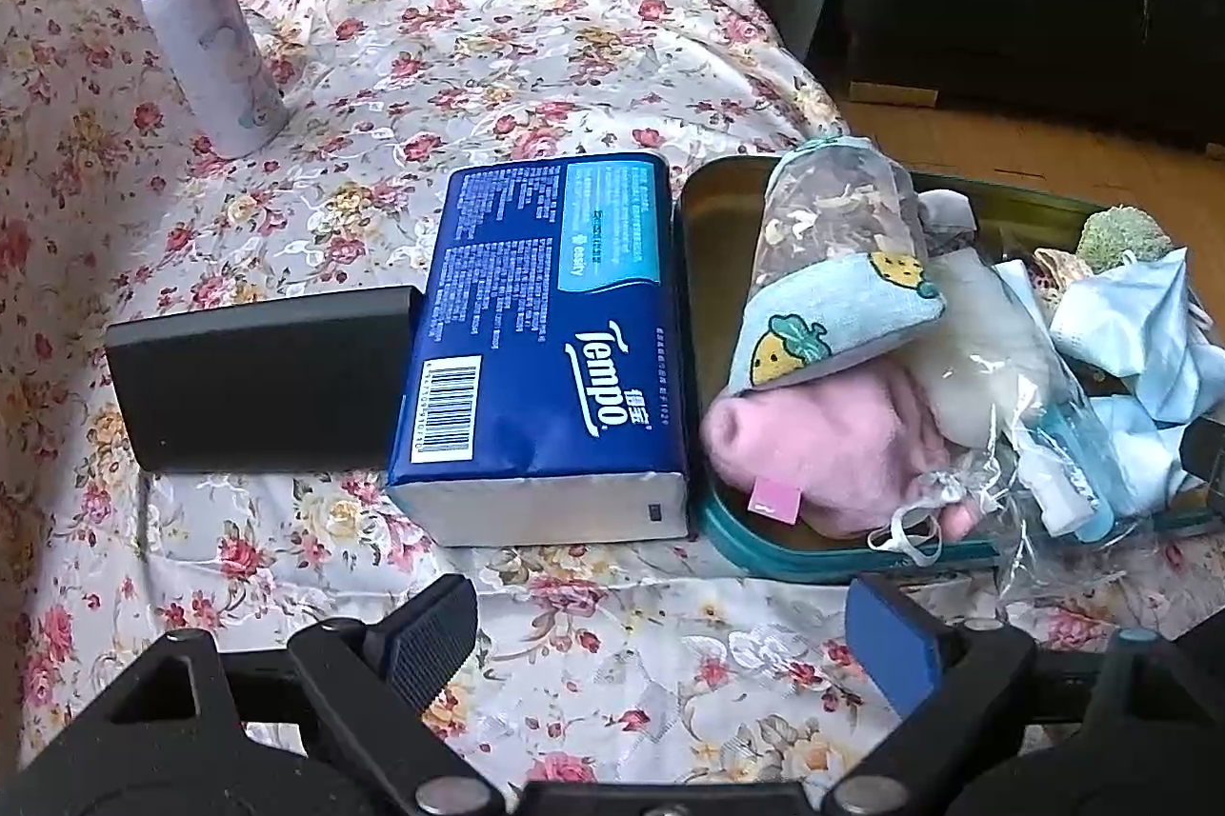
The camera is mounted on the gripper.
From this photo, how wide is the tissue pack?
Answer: Around 9.2 cm.
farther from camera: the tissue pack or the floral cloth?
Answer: The floral cloth.
